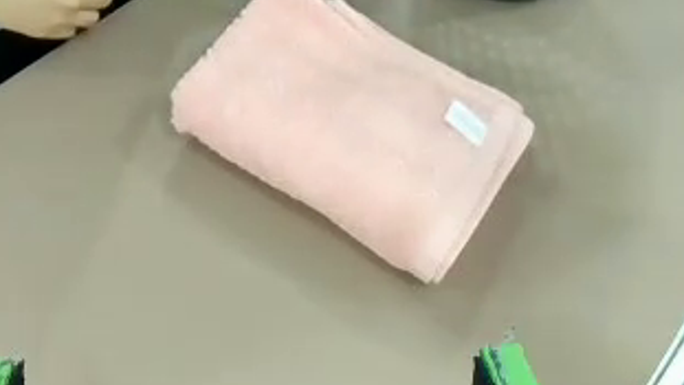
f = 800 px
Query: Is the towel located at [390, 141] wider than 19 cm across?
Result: yes
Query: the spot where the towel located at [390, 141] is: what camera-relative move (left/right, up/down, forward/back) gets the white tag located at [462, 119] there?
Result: left: 6.4 cm, down: 1.8 cm and back: 2.1 cm
